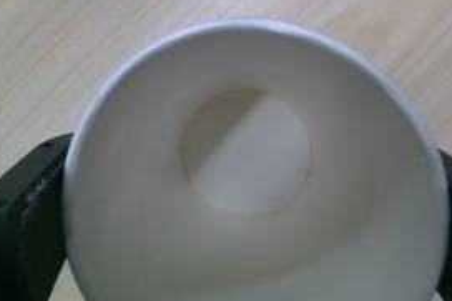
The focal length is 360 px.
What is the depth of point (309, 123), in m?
0.112
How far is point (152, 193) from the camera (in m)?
0.102
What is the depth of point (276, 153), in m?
0.125
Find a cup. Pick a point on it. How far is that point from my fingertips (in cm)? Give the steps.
Where the fingertips would meet: pixel (225, 152), depth ~ 11.4 cm
Cup: pixel (253, 178), depth ~ 12.9 cm
Forward = object depth - fingertip depth = 12.9 - 11.4 = 1.5 cm
Right of the fingertips ~ 1.1 cm
Down from the fingertips ~ 1.0 cm
Total distance = sqrt(forward**2 + right**2 + down**2) = sqrt(1.5**2 + 1.1**2 + 1.0**2) = 2.1 cm
